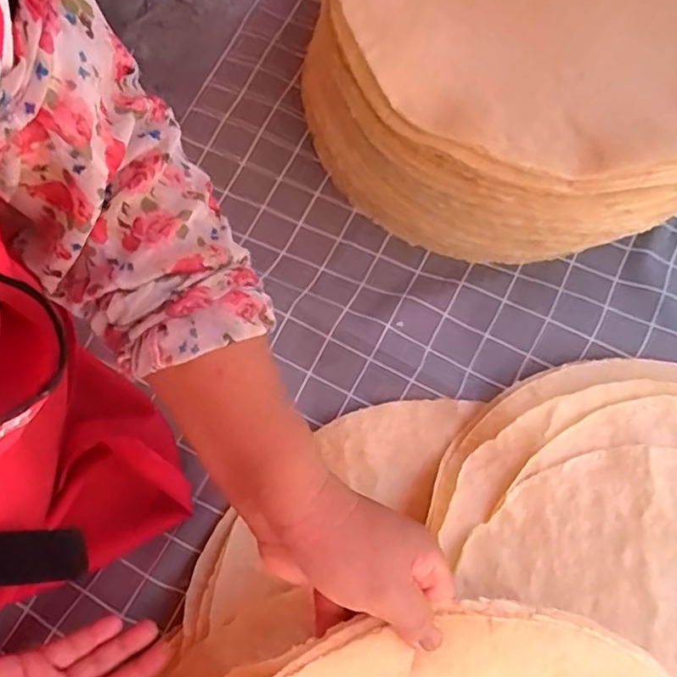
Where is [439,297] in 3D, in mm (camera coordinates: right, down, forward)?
(85, -32, 557)

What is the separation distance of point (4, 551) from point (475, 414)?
1.196 feet

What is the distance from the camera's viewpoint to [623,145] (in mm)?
492

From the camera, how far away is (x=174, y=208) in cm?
31.1

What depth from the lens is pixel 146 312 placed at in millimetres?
300

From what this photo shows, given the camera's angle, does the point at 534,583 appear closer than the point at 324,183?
Yes

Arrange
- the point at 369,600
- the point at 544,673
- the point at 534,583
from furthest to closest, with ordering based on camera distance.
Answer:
1. the point at 534,583
2. the point at 544,673
3. the point at 369,600

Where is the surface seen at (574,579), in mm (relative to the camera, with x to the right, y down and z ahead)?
(168, 177, 444)

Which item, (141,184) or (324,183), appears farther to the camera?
(324,183)

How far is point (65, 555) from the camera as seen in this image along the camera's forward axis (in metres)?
0.334

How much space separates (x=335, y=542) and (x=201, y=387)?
103 millimetres

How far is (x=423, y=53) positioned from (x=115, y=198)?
309 mm

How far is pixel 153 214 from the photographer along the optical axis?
0.995 feet

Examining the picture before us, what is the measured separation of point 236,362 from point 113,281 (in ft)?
0.238

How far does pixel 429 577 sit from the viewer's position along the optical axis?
1.050 feet

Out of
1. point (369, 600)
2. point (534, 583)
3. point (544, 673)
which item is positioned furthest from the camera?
point (534, 583)

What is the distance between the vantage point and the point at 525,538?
462 millimetres

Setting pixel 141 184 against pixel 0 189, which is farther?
pixel 141 184

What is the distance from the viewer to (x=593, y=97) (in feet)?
1.674

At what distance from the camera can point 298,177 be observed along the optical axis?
605mm

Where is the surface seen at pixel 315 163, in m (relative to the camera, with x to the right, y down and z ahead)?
(-0.027, -0.165, 0.612)

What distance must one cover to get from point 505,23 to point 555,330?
24.4cm

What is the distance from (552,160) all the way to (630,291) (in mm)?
171
